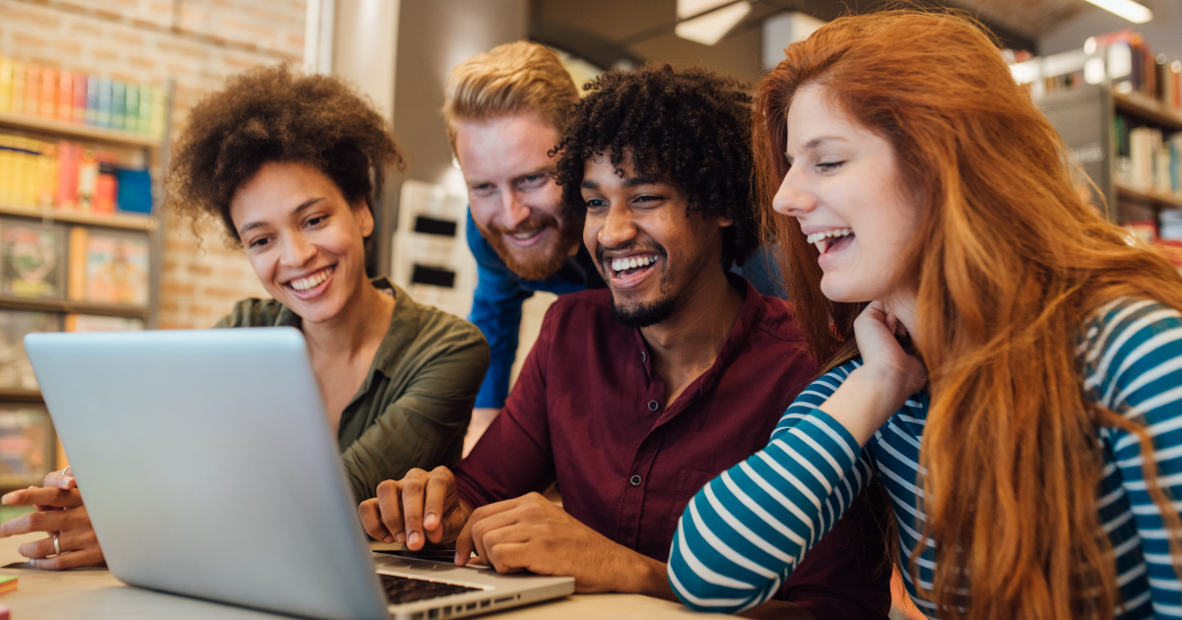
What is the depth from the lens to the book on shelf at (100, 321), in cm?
401.2
